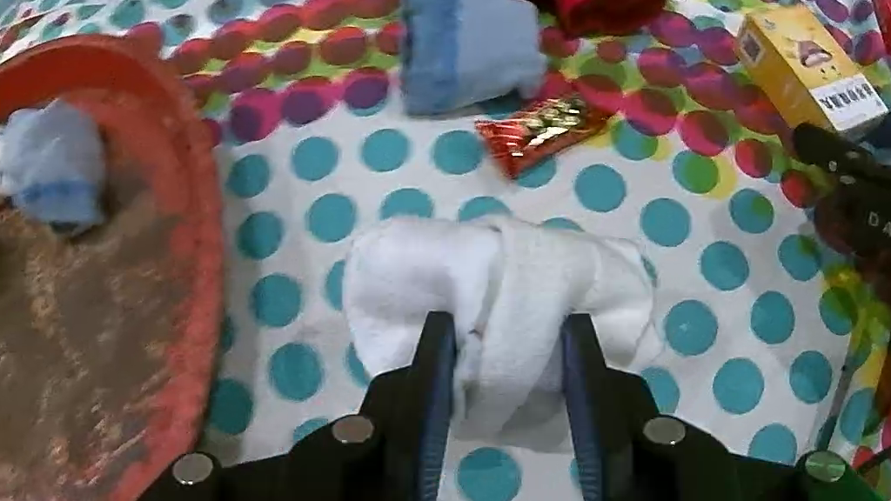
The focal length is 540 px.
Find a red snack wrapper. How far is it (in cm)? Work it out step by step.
Pixel: (538, 131)
Endpoints: (490, 152), (586, 100)
Size in pixels = √((586 - 490)² + (152 - 100)²) = 109 px
Physical size ≈ 5.2 cm
Distance from the camera = focal length × physical size / size in pixels = 540 × 5.2 / 109 = 25.8 cm
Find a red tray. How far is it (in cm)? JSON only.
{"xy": [170, 143], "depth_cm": 24.3}
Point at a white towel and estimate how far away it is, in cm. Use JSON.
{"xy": [508, 281], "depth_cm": 10.8}
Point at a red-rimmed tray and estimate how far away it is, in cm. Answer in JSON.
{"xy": [170, 234], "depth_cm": 21.9}
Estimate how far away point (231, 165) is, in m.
0.24
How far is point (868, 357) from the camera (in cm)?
19.5
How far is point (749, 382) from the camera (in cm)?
19.9
